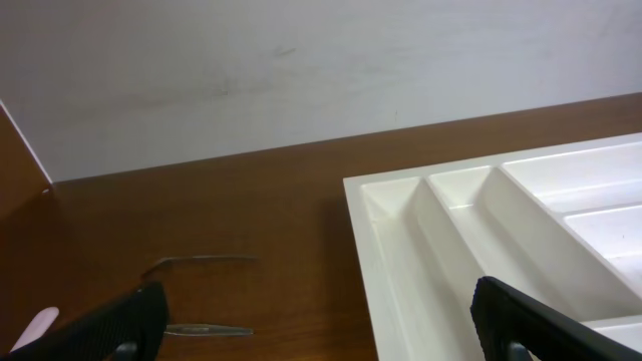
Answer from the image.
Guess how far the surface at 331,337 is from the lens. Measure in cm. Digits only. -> 26.9
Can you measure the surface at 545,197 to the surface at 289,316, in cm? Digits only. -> 31.9
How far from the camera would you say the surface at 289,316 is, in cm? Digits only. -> 29.2
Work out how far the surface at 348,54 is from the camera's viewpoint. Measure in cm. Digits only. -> 54.5
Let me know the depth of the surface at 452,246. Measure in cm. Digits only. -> 29.6
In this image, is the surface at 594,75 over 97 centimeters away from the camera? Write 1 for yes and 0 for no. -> 0
